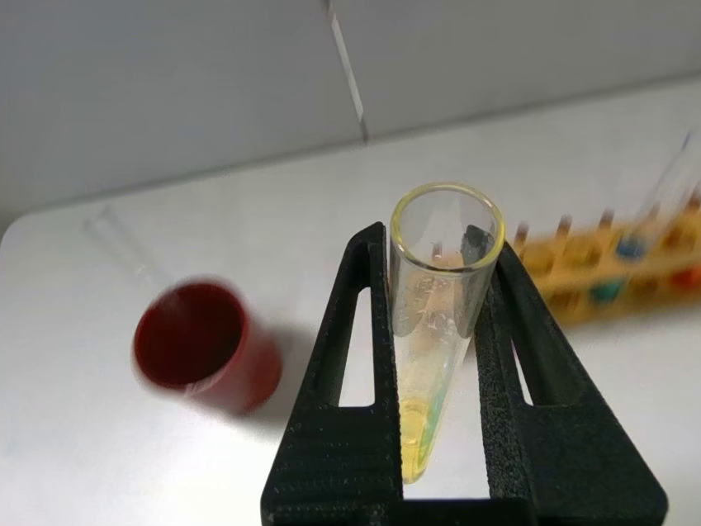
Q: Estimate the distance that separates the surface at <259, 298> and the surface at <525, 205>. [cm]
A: Around 24.7 centimeters.
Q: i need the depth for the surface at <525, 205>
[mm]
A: Maybe 459 millimeters.
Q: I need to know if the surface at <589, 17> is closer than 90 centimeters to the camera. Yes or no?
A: Yes.
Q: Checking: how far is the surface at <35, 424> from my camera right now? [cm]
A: Approximately 46.2 centimeters.
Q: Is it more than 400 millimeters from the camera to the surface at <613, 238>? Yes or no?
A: No.
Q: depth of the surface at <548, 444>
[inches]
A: That's 2.9 inches.
